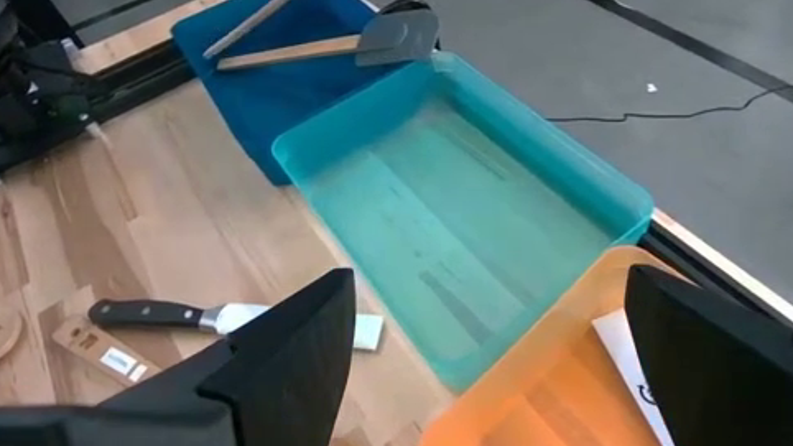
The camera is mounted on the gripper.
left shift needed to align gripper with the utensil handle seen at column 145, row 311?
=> Yes
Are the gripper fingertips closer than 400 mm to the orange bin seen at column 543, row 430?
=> Yes
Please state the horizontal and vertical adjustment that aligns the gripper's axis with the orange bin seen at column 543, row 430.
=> 48 mm right, 201 mm down
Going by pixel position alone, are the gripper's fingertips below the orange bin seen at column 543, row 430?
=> No
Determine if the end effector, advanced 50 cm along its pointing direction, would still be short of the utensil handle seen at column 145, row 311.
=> No
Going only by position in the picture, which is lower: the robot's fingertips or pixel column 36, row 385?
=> Pixel column 36, row 385
